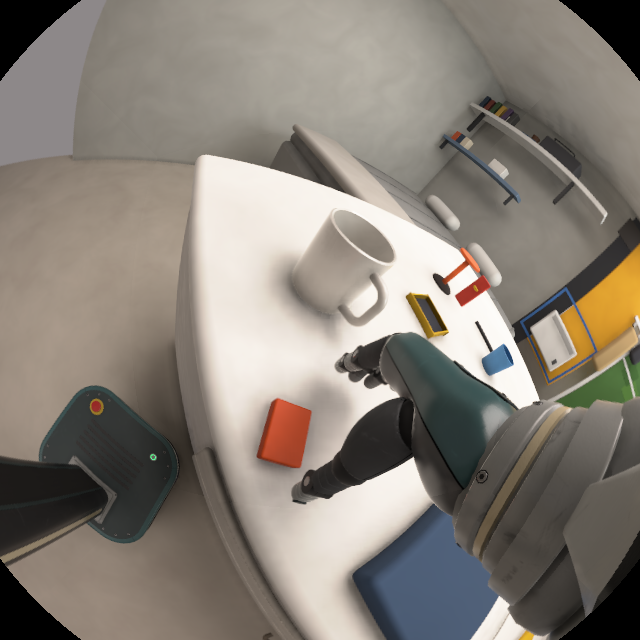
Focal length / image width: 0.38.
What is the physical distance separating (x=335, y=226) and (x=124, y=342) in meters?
1.019

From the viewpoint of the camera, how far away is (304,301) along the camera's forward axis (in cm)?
28.4

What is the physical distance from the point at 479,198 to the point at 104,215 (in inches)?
142.53

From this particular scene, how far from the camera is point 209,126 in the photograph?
140.8 cm

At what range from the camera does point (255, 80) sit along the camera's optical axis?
3.865ft

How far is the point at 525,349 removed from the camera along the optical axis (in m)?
1.935

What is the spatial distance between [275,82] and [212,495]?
2.397 meters

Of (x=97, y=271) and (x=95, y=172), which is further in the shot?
(x=95, y=172)

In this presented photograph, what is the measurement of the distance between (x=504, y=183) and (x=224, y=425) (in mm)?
2803

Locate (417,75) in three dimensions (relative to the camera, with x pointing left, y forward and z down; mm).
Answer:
(-954, 1332, -2393)

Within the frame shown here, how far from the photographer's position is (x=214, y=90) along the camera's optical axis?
3.722 feet

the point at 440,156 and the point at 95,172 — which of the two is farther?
the point at 440,156

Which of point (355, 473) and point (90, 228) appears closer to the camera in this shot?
point (355, 473)

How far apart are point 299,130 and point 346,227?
1.476 meters

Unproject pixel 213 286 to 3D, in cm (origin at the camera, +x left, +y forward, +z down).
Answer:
(10.9, 22.8, -3.4)

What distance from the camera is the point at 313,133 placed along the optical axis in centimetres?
128.4

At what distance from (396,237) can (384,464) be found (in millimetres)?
606

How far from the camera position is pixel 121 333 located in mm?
782

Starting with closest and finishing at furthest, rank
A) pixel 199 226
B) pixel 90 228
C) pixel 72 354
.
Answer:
pixel 199 226 < pixel 72 354 < pixel 90 228

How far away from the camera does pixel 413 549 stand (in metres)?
0.136

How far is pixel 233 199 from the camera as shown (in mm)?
325

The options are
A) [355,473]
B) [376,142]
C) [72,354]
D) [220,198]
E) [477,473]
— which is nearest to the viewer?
[477,473]

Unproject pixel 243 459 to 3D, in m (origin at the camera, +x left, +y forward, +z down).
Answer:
(0.059, 0.158, 0.108)
